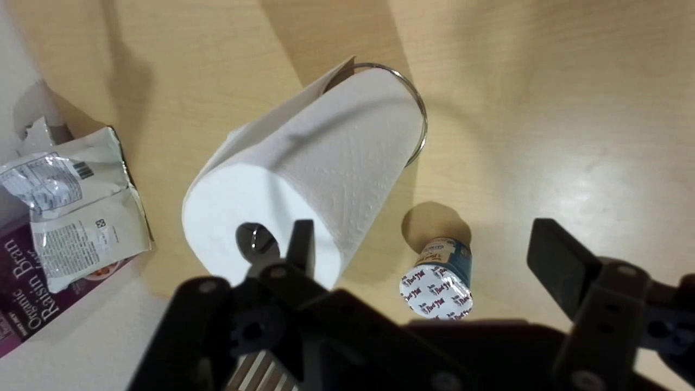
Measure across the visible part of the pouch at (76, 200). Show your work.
Real size ~ 25.7 cm
Edge pixels: (52, 147), (107, 266)
Size in pixels = sqrt((107 - 52)**2 + (266 - 147)**2) = 131 px
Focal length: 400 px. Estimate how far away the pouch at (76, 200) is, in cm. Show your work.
Depth = focal length * real size / size in pixels = 400 * 25.7 / 131 = 78.5 cm
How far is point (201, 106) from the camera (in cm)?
66.1
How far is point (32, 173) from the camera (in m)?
0.721
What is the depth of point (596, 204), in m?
0.478
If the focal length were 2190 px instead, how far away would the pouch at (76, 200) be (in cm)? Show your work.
Depth = focal length * real size / size in pixels = 2190 * 25.7 / 131 = 429.6 cm
